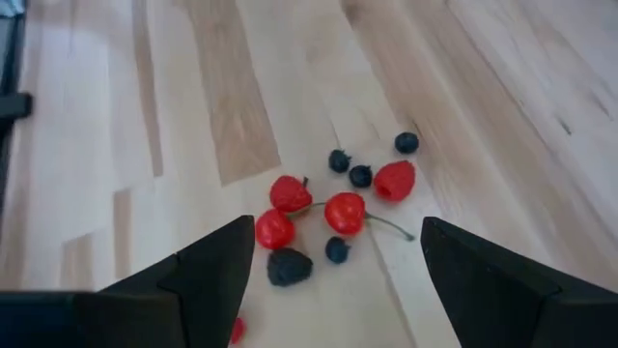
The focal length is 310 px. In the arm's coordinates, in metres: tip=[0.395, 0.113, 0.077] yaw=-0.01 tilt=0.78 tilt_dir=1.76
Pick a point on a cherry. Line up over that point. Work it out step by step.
Cherry: at (344, 210)
Where the gripper would land: (356, 261)
Error right in the image ≈ -0.004 m
Error up in the image ≈ 0.027 m
Image right, in the arm's axes = (cos(yaw), sin(yaw)) = (cos(-0.01), sin(-0.01)) = (1.000, -0.010)
Image up, in the arm's axes = (-sin(yaw), cos(yaw)) = (0.010, 1.000)
Move = error right * image right + error up * image up = -0.004 * (1.000, -0.010) + 0.027 * (0.010, 1.000) = (-0.004, 0.027) m
Target = tip + move = (0.395, 0.113) + (-0.004, 0.027) = (0.391, 0.140) m
Length of the move = sqrt((-0.004)^2 + 0.027^2) = 0.027 m
Lined up before moving (within 0.02 m)? 0.027 >= 0.02, so no
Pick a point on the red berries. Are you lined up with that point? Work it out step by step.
Red berries: at (290, 193)
Where the gripper would land: (356, 261)
Error right in the image ≈ -0.037 m
Error up in the image ≈ 0.040 m
Image right, in the arm's axes = (cos(yaw), sin(yaw)) = (cos(-0.01), sin(-0.01)) = (1.000, -0.010)
Image up, in the arm's axes = (-sin(yaw), cos(yaw)) = (0.010, 1.000)
Move = error right * image right + error up * image up = -0.037 * (1.000, -0.010) + 0.040 * (0.010, 1.000) = (-0.037, 0.040) m
Target = tip + move = (0.395, 0.113) + (-0.037, 0.040) = (0.358, 0.153) m
Length of the move = sqrt((-0.037)^2 + 0.040^2) = 0.054 m
Lined up (within 0.02 m)? 0.054 >= 0.02, so no
